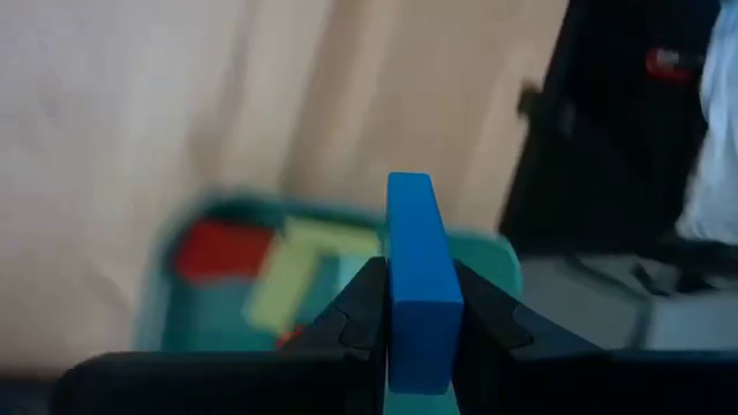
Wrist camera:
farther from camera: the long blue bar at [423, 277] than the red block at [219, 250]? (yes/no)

no

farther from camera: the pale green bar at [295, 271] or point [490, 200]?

point [490, 200]

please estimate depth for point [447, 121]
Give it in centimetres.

28.9

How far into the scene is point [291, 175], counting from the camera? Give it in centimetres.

25.5

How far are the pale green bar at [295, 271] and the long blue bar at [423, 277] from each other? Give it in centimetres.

18.9

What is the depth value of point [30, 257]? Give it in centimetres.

21.2

